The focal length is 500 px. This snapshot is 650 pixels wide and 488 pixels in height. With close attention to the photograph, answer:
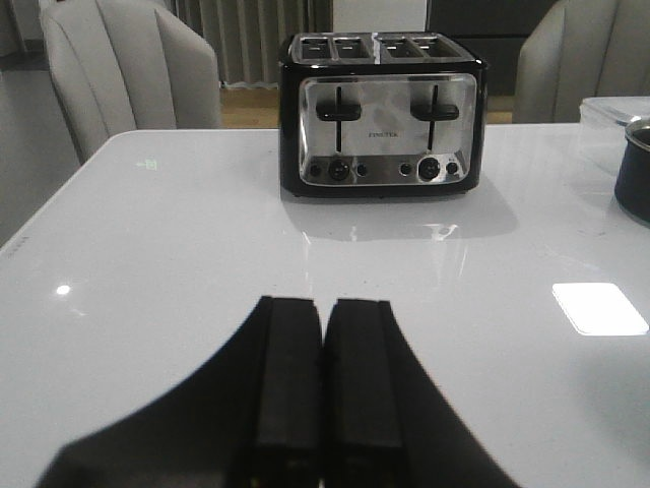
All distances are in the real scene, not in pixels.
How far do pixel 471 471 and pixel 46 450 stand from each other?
35.7 centimetres

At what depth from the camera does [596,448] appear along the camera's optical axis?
0.336m

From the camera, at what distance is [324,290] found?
486 millimetres

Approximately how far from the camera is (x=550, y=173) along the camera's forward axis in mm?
736

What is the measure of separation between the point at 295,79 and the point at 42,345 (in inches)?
14.71

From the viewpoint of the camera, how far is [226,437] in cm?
6.8

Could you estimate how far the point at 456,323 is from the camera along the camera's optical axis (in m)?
0.446

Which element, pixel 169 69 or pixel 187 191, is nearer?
pixel 187 191

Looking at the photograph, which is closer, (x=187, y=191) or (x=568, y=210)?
(x=568, y=210)

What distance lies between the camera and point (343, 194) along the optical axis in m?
0.643

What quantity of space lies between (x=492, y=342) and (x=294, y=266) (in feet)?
0.680

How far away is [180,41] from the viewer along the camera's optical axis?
1.523m

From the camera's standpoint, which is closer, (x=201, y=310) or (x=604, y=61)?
(x=201, y=310)

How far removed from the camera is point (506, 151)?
31.79 inches

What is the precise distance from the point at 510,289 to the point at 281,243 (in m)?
0.246

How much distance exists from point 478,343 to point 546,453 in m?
0.106

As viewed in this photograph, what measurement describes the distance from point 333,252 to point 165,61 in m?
1.239

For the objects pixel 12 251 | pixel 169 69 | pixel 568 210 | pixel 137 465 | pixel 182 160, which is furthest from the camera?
pixel 169 69

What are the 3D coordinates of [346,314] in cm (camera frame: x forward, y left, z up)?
(10.8, -0.5, -2.0)

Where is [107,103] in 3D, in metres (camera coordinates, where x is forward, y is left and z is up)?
(1.476, 0.643, 0.347)

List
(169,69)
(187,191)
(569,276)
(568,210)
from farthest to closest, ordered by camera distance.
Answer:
(169,69) → (187,191) → (568,210) → (569,276)

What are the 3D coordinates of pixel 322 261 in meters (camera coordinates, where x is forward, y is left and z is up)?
(0.530, 0.004, -0.043)

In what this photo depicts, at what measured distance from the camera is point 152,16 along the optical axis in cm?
150.3
